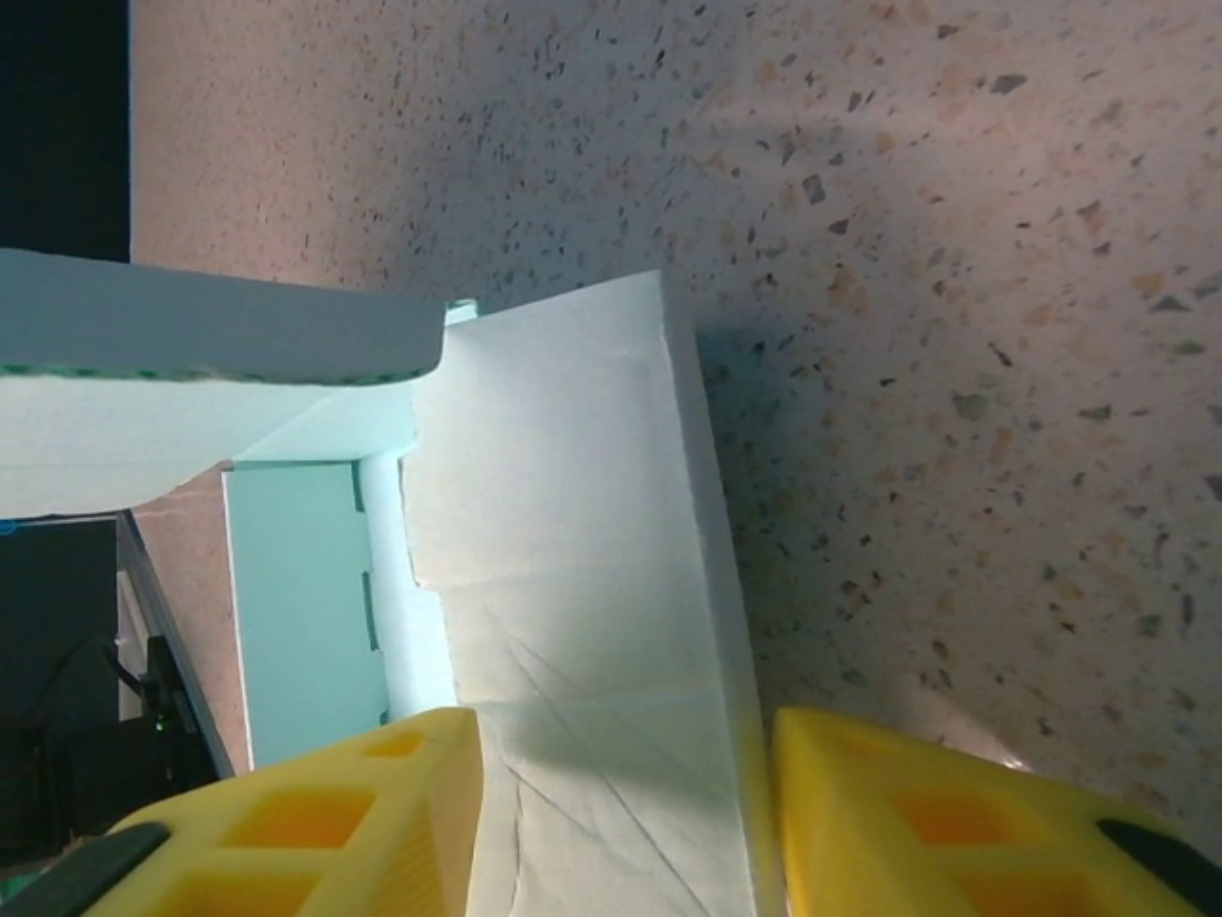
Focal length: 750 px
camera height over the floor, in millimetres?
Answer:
97 millimetres
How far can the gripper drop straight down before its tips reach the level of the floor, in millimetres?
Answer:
38 millimetres
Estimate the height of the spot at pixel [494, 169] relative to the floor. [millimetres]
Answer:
0 millimetres
